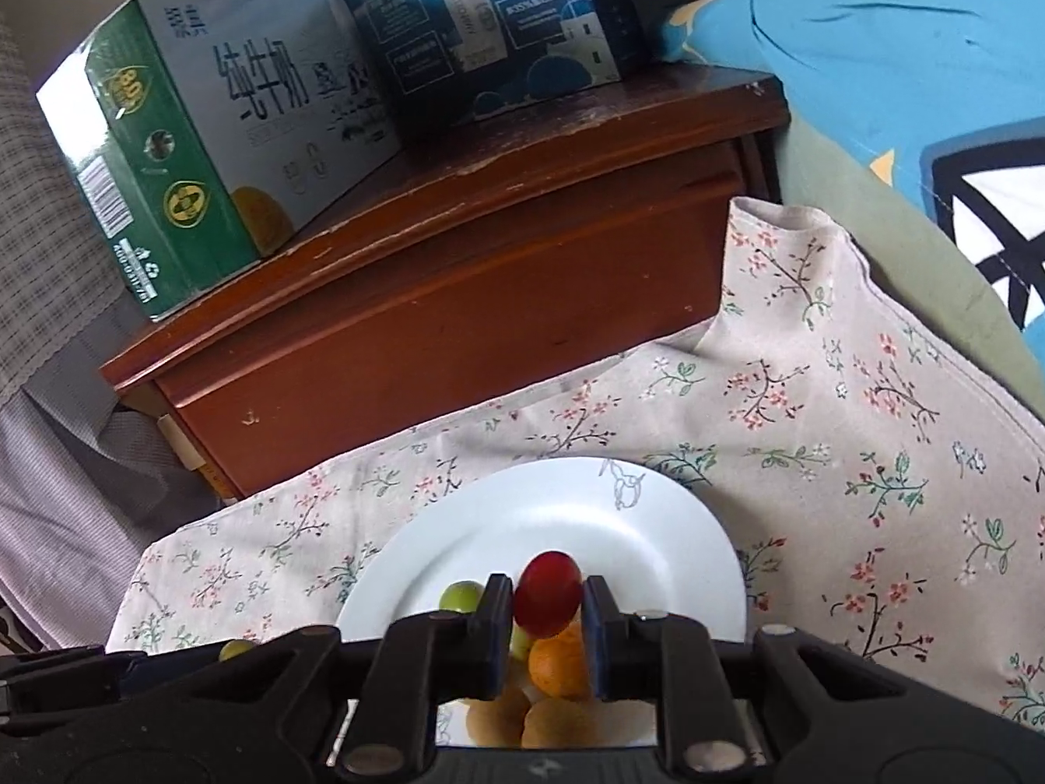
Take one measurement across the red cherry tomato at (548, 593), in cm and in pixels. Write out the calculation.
Physical size ≈ 2.2 cm
Endpoints: (528, 634), (567, 556)
Apparent size = √((567 − 528)² + (634 − 556)²) = 87 px
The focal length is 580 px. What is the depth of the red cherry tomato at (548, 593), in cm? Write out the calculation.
Distance = focal length × physical size ÷ apparent size = 580 × 2.2 ÷ 87 = 14.7 cm
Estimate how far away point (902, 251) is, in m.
0.199
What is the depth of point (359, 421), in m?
0.403
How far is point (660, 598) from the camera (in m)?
0.248
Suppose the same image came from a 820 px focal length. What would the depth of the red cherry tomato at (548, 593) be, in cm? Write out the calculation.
Distance = focal length × physical size ÷ apparent size = 820 × 2.2 ÷ 87 = 20.7 cm
